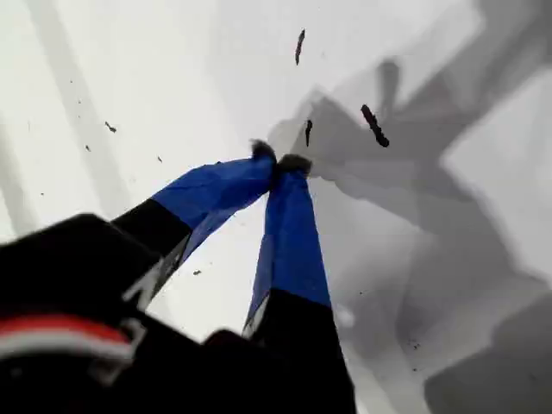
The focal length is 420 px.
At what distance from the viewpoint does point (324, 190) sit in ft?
0.49

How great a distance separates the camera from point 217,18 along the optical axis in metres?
0.16

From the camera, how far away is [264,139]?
16.3 centimetres
